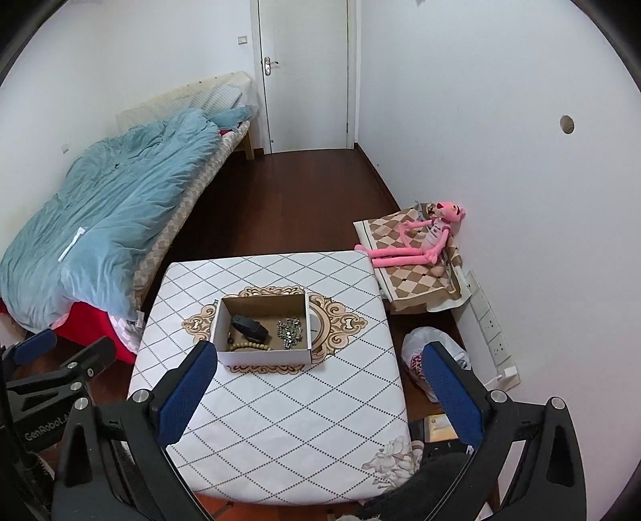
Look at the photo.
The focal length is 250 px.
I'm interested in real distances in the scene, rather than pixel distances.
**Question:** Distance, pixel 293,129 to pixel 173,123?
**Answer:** 117.8 cm

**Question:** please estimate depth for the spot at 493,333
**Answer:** 63.6 cm

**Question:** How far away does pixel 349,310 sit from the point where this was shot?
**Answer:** 52.9 cm

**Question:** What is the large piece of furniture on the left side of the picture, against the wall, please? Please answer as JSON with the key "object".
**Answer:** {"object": "bed"}

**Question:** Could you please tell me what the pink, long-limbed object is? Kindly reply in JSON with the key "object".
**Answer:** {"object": "stuffed toy"}

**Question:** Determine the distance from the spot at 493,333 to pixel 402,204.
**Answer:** 96.5 cm

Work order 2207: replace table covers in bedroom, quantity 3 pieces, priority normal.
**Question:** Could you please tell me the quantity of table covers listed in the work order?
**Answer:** 3 pieces

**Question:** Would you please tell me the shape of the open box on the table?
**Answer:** Rectangular

